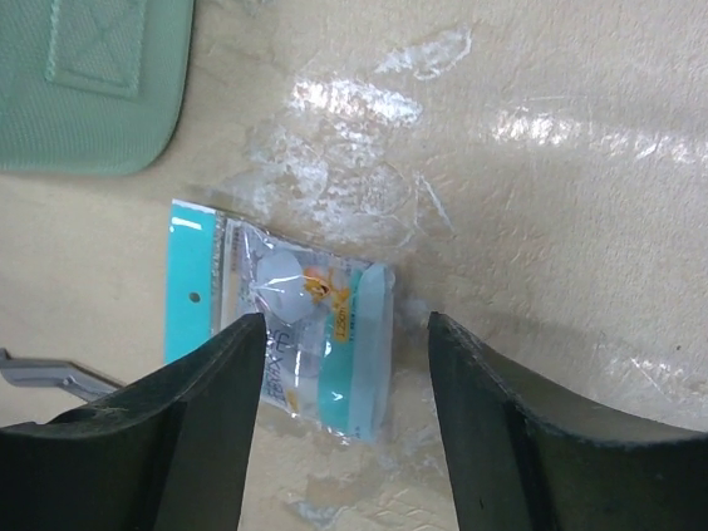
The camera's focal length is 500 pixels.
Could you estimate how far point x=334, y=216 is from the camera? A rough figure will do. Tell me briefly.
=> 18 centimeters.
Please tell me the depth of point x=183, y=512 as seen from the camera. A rough figure will do. Tell me briefly.
=> Looks like 8 centimeters.
Please report the distance between the lens and point x=396, y=495. A rough figure will do. Tell me briefly.
=> I'd estimate 20 centimeters.
how far away is point x=217, y=112 from point x=133, y=367
A rough figure will do. Tell me briefly.
=> They're about 12 centimeters apart.
Which of point x=382, y=97 or point x=133, y=367 is the shorter distance from the camera? Tell me briefly.
=> The closer one is point x=382, y=97.
